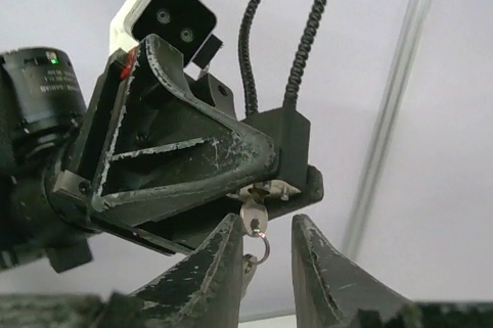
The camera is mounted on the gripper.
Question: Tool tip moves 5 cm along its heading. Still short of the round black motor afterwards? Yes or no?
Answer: Yes.

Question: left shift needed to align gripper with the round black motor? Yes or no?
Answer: Yes.

